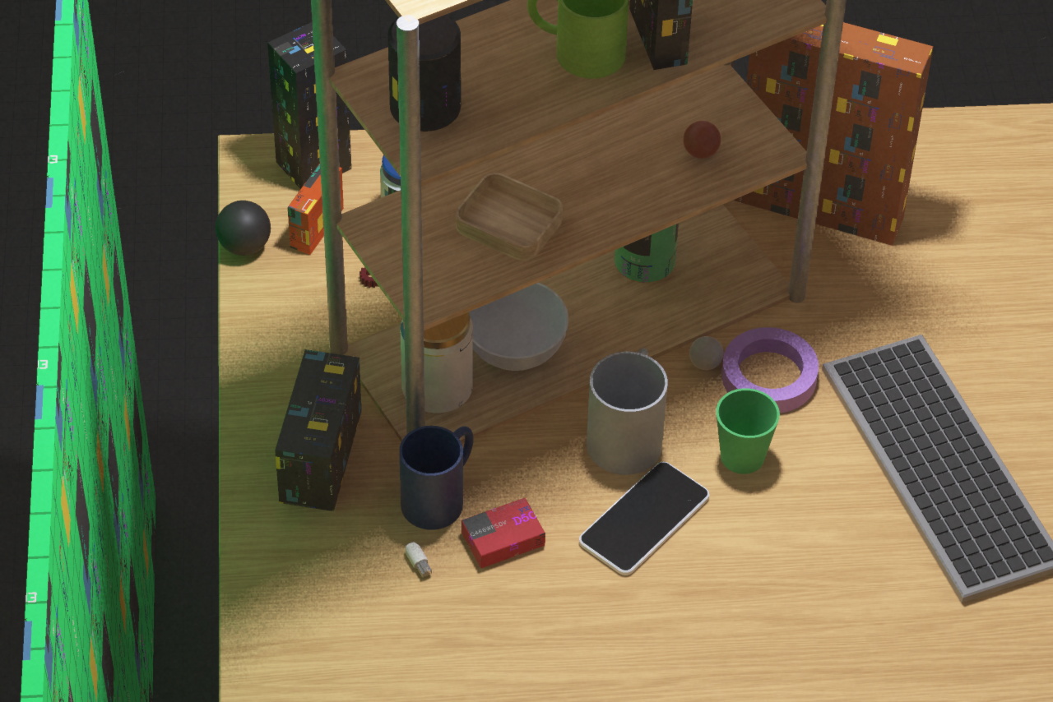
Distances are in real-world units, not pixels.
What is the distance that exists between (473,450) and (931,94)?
1719 millimetres

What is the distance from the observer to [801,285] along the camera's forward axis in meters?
3.409

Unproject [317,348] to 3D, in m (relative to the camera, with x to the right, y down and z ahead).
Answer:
(-0.247, -0.002, 3.373)

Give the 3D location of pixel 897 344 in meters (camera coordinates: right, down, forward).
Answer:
(0.437, -0.008, 3.375)

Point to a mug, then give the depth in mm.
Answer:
(433, 475), 3130 mm

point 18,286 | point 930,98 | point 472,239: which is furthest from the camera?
point 930,98

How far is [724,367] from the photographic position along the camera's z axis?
3334mm

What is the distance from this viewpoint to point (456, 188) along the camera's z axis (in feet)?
10.570

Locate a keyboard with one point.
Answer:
(943, 468)

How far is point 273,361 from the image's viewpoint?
3.360m

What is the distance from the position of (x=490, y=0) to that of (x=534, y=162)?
1.664m

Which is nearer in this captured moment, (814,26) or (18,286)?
(814,26)

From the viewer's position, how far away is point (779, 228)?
3509 mm

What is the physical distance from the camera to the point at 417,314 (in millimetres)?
3051

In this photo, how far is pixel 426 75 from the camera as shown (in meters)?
2.895

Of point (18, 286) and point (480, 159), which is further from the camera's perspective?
point (18, 286)

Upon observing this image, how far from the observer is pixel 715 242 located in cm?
348.3

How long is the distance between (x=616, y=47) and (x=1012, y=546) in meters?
0.722

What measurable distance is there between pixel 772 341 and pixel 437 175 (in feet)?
1.996
